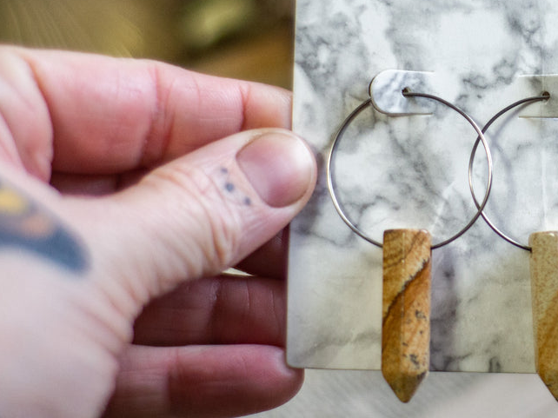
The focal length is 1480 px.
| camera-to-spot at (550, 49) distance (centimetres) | 32.4 |
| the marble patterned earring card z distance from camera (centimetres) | 32.3 |
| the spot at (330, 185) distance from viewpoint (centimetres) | 32.2 |
